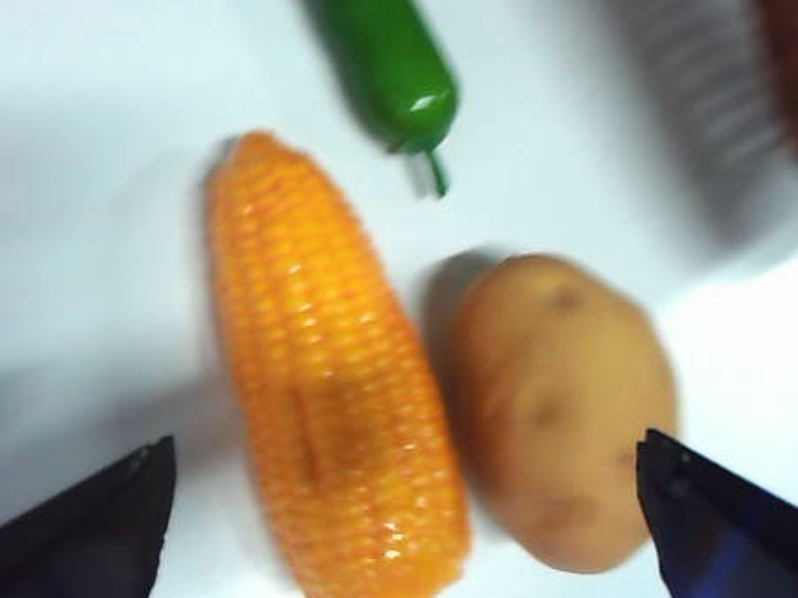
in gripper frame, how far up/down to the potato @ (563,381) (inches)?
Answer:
Down by 0.9 in
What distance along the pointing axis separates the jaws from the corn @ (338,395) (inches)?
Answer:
Around 2.3 in
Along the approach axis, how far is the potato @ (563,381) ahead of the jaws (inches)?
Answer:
Around 3.0 in
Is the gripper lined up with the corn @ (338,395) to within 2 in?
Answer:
Yep
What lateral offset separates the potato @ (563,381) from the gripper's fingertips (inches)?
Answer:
Right by 1.6 in
